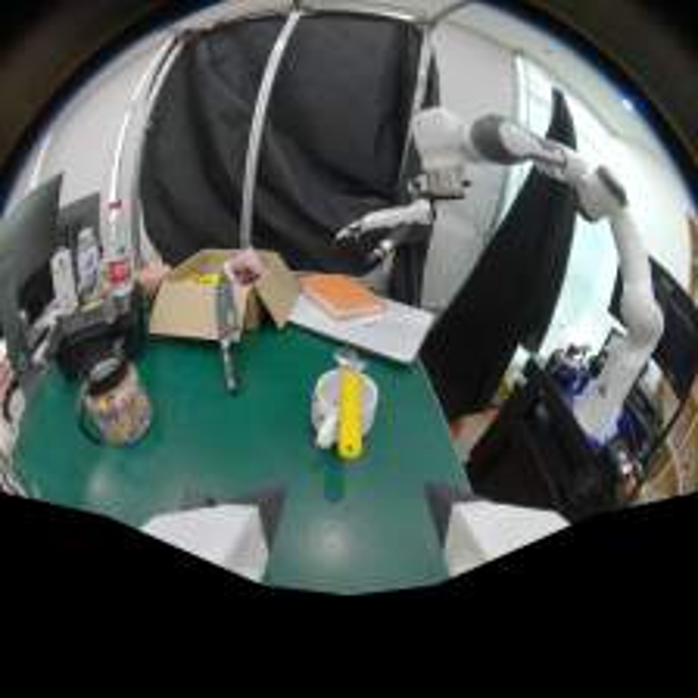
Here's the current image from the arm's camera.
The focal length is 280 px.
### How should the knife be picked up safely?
By its handle, avoiding the blade

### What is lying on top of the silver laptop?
An orange book

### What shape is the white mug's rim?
Round

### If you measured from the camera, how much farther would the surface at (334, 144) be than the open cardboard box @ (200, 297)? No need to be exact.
19 centimetres behind.

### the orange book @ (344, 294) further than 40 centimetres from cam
Yes.

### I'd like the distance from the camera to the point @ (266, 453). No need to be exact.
Looks like 36 centimetres.

